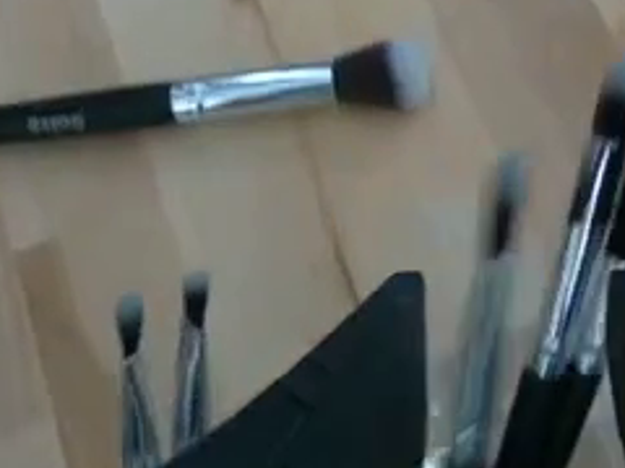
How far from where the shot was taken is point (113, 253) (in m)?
0.245

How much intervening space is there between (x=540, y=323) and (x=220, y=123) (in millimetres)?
107

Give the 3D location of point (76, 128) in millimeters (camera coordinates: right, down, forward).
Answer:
(-65, -30, 251)

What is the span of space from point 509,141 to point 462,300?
0.149ft

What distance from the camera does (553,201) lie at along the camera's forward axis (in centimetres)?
21.8

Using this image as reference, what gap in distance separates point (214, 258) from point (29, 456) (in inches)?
2.66

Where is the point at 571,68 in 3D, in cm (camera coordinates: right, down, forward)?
(7.2, -4.6, 22.6)

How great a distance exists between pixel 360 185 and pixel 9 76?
0.115 m

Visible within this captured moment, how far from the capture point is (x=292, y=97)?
237mm

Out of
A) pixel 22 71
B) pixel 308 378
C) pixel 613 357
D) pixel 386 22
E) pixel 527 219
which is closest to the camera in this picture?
pixel 308 378

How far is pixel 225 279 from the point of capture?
0.235 meters

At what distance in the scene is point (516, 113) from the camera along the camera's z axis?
22.7 cm

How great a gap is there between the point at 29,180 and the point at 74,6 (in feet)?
0.187

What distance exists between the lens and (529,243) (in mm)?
216

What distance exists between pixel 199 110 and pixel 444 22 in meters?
0.074

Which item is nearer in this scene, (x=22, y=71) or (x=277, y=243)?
(x=277, y=243)

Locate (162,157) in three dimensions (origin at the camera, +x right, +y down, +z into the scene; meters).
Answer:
(-0.041, -0.022, 0.250)

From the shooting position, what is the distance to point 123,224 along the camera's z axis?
0.247 m

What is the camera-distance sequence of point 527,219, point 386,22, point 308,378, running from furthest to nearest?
point 386,22
point 527,219
point 308,378

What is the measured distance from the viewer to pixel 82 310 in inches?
9.57

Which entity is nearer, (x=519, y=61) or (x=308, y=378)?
(x=308, y=378)

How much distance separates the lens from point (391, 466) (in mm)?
76
